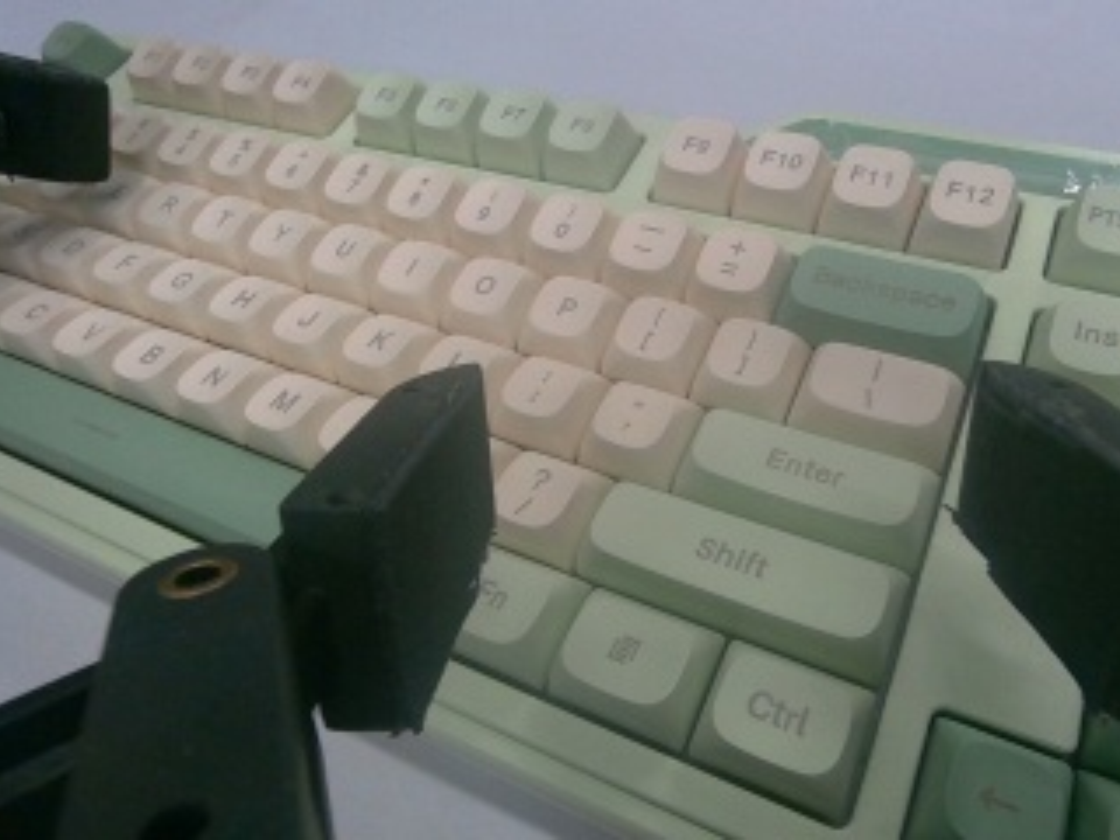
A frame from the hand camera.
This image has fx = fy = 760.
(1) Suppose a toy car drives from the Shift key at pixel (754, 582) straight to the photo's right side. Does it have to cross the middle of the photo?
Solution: no
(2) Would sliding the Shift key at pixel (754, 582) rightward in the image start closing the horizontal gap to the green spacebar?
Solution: no
